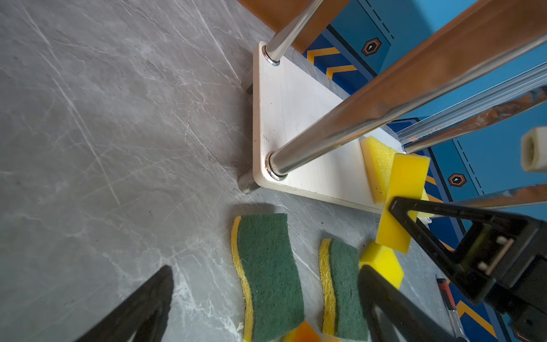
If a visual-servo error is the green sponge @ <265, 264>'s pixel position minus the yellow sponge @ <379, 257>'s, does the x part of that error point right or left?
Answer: left
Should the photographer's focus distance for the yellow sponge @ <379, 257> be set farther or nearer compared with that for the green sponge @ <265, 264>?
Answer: farther
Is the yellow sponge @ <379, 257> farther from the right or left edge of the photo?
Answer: left
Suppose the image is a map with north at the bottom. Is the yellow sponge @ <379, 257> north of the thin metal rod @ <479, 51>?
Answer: yes
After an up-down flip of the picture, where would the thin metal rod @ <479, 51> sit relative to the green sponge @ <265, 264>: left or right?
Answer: right
